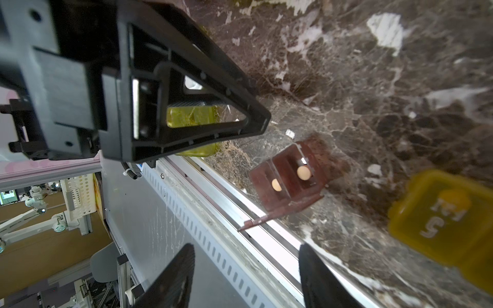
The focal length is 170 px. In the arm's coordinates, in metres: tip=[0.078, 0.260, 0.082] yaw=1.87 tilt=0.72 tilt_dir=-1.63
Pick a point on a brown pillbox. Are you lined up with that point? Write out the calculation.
Brown pillbox: pixel (290, 175)
Going straight down, the gripper lands at: (301, 199)
Gap right in the image ≈ -0.003 m
Gap up in the image ≈ 0.025 m
Image right, in the arm's axes = (cos(yaw), sin(yaw)) = (cos(1.87), sin(1.87)) = (-0.295, 0.956)
Image up, in the arm's axes = (-sin(yaw), cos(yaw)) = (-0.956, -0.295)
Move = gap right × image right + gap up × image up = -0.003 × (-0.295, 0.956) + 0.025 × (-0.956, -0.295) = (-0.023, -0.010) m
New position = tip + move = (0.078, 0.260) + (-0.023, -0.010) = (0.055, 0.250) m
Length of the move = √((-0.023)² + (-0.010)²) = 0.025 m
Lined up (within 0.02 m)? 0.025 ≥ 0.02, so no
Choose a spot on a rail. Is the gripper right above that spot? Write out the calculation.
Rail: pixel (240, 203)
Going straight down, the gripper lands at: (301, 199)
Gap right in the image ≈ -0.071 m
Gap up in the image ≈ -0.028 m
Image right, in the arm's axes = (cos(yaw), sin(yaw)) = (cos(1.87), sin(1.87)) = (-0.295, 0.956)
Image up, in the arm's axes = (-sin(yaw), cos(yaw)) = (-0.956, -0.295)
Move = gap right × image right + gap up × image up = -0.071 × (-0.295, 0.956) + (-0.028) × (-0.956, -0.295) = (0.048, -0.060) m
New position = tip + move = (0.078, 0.260) + (0.048, -0.060) = (0.126, 0.200) m
Length of the move = √(0.048² + (-0.060)²) = 0.077 m
Lined up (within 0.02 m)? 0.077 ≥ 0.02, so no
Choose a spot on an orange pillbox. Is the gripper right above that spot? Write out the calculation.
Orange pillbox: pixel (440, 216)
Going straight down, the gripper lands at: (301, 199)
Gap right in the image ≈ 0.077 m
Gap up in the image ≈ 0.026 m, after correcting for the viewing angle (in raw pixels, the point is below the landing spot)
Image right, in the arm's axes = (cos(yaw), sin(yaw)) = (cos(1.87), sin(1.87)) = (-0.295, 0.956)
Image up, in the arm's axes = (-sin(yaw), cos(yaw)) = (-0.956, -0.295)
Move = gap right × image right + gap up × image up = 0.077 × (-0.295, 0.956) + 0.026 × (-0.956, -0.295) = (-0.048, 0.066) m
New position = tip + move = (0.078, 0.260) + (-0.048, 0.066) = (0.030, 0.326) m
Length of the move = √((-0.048)² + 0.066²) = 0.082 m
Lined up (within 0.02 m)? 0.082 ≥ 0.02, so no
